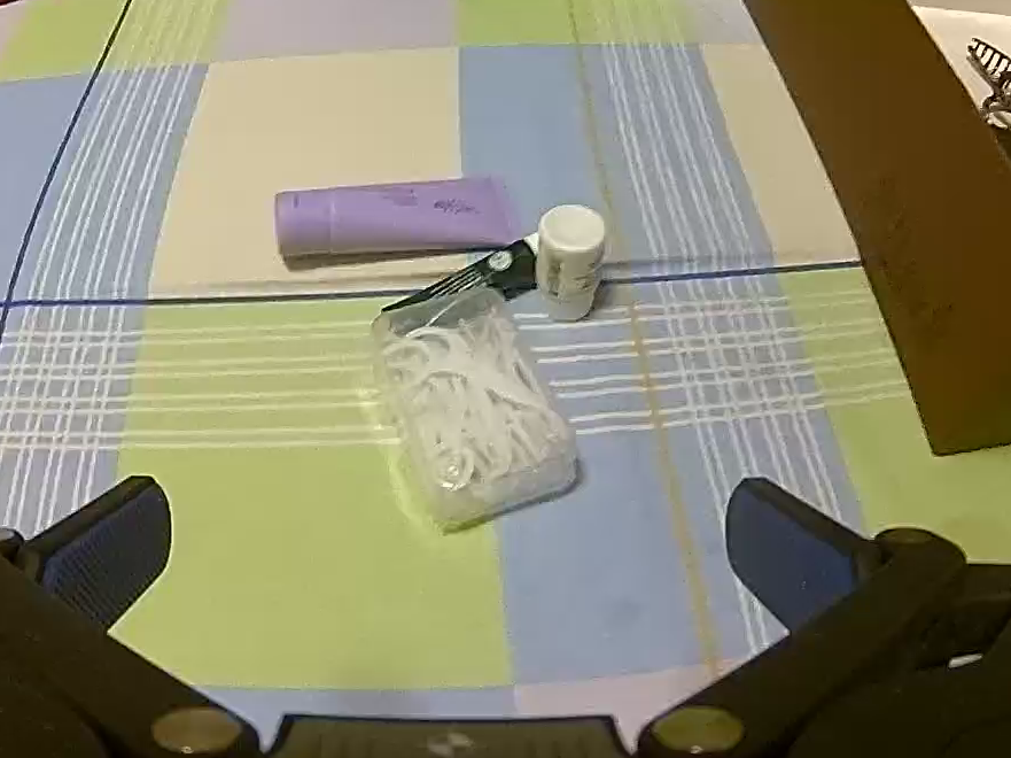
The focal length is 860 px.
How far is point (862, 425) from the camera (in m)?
0.330
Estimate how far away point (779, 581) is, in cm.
11.4
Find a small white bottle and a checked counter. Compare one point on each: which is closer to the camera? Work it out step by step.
Small white bottle: pixel (570, 262), depth ≈ 33.9 cm
Checked counter: pixel (352, 581), depth ≈ 29.2 cm
Comparison: 29.2 < 33.9
Closer: checked counter
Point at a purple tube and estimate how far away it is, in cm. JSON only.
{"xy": [395, 222], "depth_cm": 37.4}
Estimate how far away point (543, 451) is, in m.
0.302
